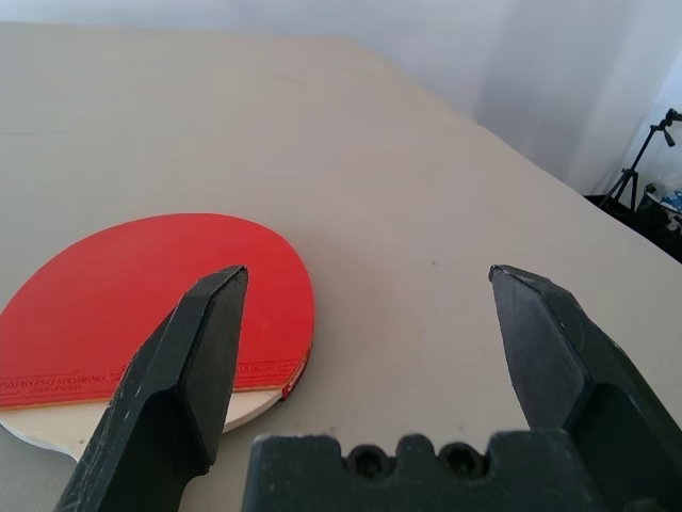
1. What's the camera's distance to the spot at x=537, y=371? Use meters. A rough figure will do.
About 0.09 m.
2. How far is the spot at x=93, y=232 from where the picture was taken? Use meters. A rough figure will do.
About 0.29 m.
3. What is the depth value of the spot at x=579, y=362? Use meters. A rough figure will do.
About 0.08 m.
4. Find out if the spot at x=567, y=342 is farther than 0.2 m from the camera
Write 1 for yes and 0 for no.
0
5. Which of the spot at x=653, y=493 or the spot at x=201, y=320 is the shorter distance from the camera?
The spot at x=653, y=493.
